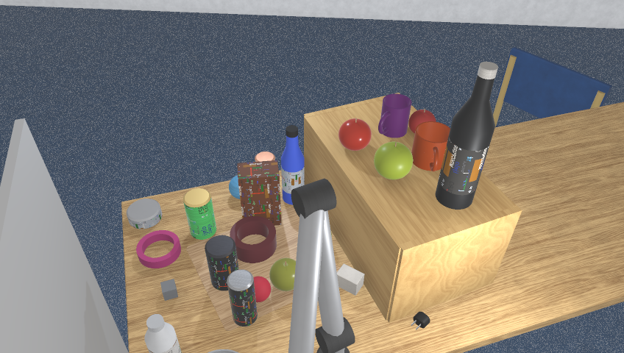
Depth to the mug near <394, 117>, please. (Unit: millimeters) Roughly is fine. Leave out the unit. 1147
Depth to the bottle near <160, 336>, please. (Unit: millimeters) Roughly is fine. Leave out the unit. 904
Depth to the can near <221, 259>, please. (Unit: millimeters) Roughly is fine. Leave out the unit. 1057
Depth to point <406, 311>, please. (Unit: millimeters) Roughly is fine. Leave out the unit. 1073
